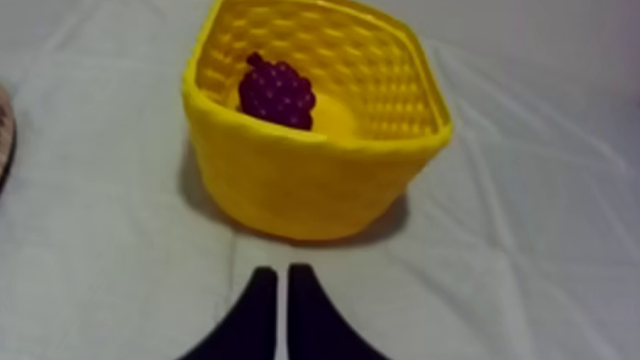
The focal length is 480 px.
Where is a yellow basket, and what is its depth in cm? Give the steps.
Position in the image: (301, 183)
Endpoints: (186, 71), (427, 161)
Size in pixels = √((427 − 186)² + (161 − 71)²) = 257 px
Real size ≈ 16.1 cm
Depth = focal length × real size ÷ size in pixels = 480 × 16.1 ÷ 257 = 30.1 cm
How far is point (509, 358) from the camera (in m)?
0.303
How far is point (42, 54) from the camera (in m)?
0.442
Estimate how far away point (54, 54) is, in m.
0.445
